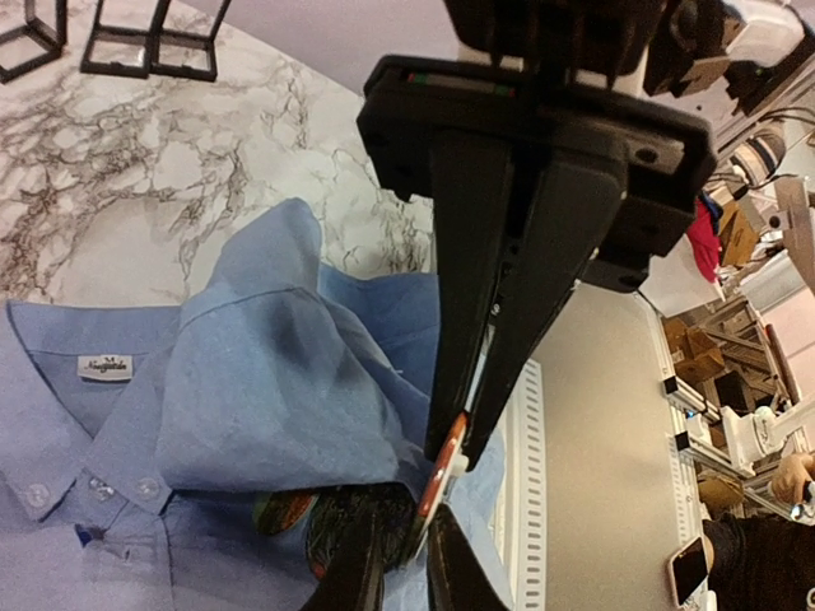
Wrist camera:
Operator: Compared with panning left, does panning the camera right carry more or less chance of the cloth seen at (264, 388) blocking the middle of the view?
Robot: less
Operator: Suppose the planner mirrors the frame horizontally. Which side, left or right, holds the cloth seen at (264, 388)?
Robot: right
